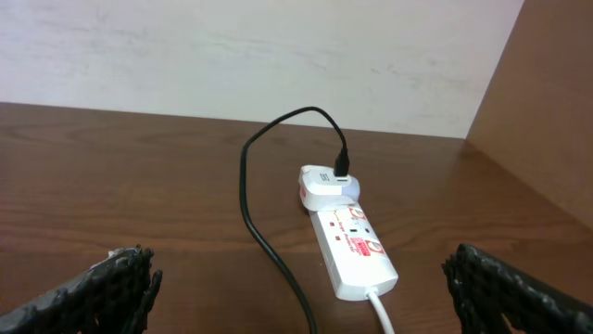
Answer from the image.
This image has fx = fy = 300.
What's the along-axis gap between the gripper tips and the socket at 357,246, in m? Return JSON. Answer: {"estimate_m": 0.179}
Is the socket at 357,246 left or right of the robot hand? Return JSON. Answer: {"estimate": "right"}
